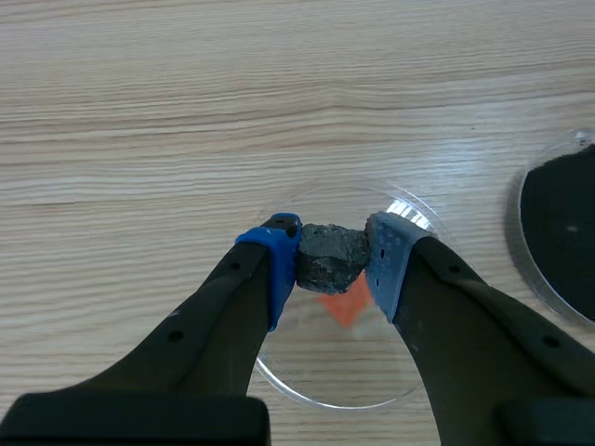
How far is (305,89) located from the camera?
0.181 m

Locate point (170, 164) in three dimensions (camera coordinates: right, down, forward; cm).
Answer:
(-6.2, -3.1, 17.3)

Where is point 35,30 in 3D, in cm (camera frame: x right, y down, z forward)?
(-14.7, -11.1, 20.2)

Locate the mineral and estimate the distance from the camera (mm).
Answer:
[327, 254], 136 mm

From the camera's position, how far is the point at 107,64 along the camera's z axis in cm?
19.2

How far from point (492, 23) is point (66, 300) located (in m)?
0.244

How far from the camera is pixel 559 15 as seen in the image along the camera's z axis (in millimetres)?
185

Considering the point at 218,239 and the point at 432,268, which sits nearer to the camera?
the point at 432,268

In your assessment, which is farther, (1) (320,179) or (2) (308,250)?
(1) (320,179)

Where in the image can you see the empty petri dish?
(321, 367)

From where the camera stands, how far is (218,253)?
0.160 metres

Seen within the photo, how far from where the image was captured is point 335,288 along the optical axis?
14.2 centimetres

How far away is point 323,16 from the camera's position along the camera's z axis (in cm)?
19.3

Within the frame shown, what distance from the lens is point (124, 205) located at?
6.64 inches

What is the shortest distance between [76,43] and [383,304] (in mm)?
210

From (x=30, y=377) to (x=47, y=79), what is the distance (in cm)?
14.9

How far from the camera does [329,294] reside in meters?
0.145

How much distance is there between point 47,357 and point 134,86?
5.26 inches

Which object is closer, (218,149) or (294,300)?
(294,300)
